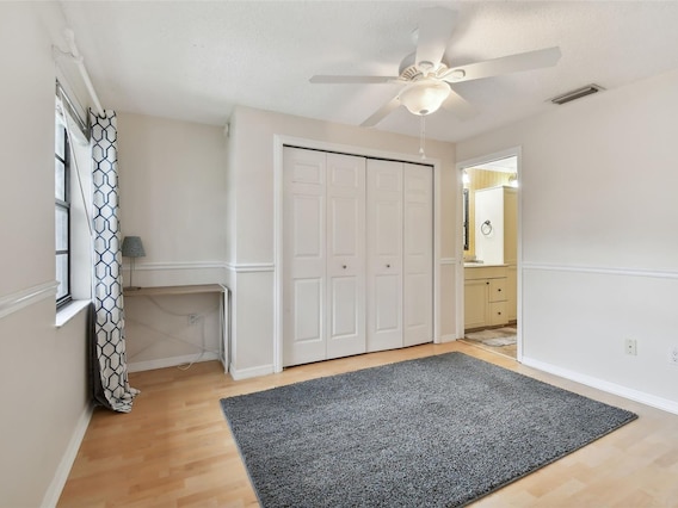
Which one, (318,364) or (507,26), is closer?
(507,26)

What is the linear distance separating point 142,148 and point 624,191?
4.04 meters

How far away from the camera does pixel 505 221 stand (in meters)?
4.91

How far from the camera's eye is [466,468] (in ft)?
5.82

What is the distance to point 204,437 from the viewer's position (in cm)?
212

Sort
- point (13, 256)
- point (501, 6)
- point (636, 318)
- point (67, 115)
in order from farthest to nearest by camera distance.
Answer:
point (636, 318) > point (67, 115) > point (501, 6) > point (13, 256)

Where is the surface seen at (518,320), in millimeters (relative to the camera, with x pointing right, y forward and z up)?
(1779, 3431, -657)

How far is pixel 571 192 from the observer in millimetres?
2970

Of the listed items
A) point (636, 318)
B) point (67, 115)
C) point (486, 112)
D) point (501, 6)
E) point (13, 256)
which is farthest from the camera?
point (486, 112)

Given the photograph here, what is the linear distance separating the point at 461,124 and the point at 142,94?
2.84m

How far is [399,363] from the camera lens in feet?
11.0

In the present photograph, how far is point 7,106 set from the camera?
1226 mm

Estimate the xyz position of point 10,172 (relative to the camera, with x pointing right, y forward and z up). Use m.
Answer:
(-1.16, 1.23, 0.29)

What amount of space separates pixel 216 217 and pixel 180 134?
2.78 ft

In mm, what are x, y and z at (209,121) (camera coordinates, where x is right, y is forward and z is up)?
(-1236, 3331, 1270)

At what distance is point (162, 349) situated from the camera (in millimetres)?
3324

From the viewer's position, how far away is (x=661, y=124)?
2.42m

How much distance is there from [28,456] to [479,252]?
5.28m

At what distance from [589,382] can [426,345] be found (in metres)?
1.56

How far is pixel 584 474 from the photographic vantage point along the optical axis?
174 centimetres

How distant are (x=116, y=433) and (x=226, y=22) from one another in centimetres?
250

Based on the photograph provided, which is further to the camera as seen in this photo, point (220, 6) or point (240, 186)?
point (240, 186)

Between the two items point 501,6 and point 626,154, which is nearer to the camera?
point 501,6
